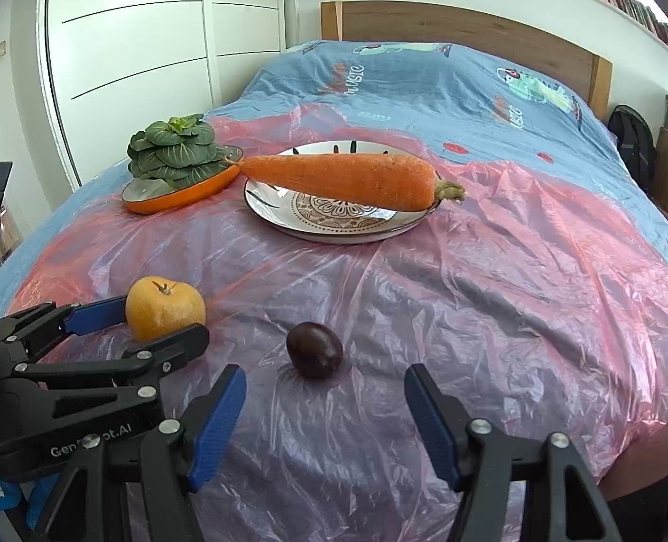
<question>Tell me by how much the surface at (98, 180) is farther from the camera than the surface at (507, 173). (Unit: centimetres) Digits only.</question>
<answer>10.8</answer>
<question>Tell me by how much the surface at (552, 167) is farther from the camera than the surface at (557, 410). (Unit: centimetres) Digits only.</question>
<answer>30.1</answer>
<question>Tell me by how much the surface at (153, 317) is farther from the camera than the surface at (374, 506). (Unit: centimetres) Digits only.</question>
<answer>4.9</answer>
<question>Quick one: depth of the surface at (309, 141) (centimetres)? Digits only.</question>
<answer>37.0</answer>
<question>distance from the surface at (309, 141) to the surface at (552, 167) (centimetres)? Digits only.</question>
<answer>43.9</answer>
